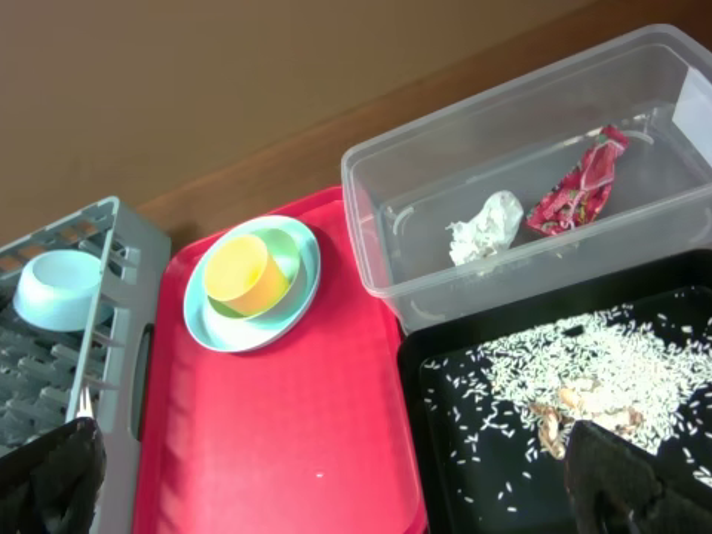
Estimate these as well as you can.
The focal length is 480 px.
The left-right offset of the yellow cup at (244, 279) with respect to the end effector is 3.6 inches to the left.
The axial distance from the jaws to the yellow cup at (244, 279) is 13.9 inches.
